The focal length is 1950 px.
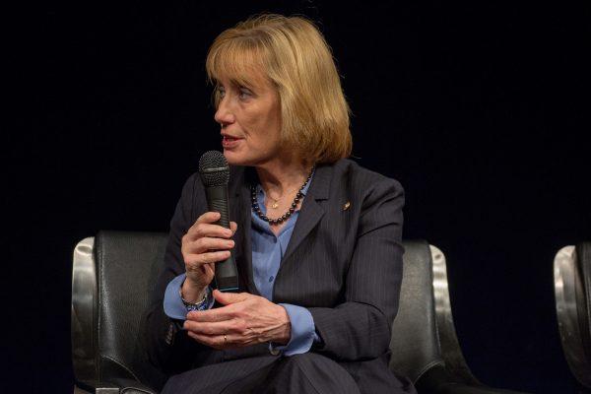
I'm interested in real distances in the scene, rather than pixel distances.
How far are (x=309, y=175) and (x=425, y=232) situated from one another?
2.09 meters

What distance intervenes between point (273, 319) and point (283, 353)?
0.38ft

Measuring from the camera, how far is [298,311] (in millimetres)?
3760

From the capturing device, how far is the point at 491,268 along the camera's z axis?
21.9 ft

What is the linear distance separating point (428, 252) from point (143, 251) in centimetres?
80

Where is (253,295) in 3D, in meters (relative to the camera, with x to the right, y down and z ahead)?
(-0.08, 0.20, 3.92)

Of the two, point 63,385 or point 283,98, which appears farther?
point 63,385

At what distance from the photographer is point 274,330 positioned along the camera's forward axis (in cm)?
369

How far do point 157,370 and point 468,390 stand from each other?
2.61ft

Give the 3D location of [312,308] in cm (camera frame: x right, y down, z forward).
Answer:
(3, 22, 388)

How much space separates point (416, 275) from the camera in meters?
5.10

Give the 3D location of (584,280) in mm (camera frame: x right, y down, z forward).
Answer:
(707, 203, 4758)

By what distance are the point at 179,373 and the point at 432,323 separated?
1059mm

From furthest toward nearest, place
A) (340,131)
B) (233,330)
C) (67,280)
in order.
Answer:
(67,280) > (340,131) > (233,330)

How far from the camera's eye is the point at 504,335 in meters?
6.72

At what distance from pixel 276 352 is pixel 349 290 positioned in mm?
342

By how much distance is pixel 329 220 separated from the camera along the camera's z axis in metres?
4.22

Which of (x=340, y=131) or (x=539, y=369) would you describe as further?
(x=539, y=369)

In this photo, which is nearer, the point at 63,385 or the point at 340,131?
the point at 340,131

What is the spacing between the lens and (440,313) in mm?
5094

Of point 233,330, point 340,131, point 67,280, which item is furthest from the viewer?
point 67,280

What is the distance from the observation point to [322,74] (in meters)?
4.36

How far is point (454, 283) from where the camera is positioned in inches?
261
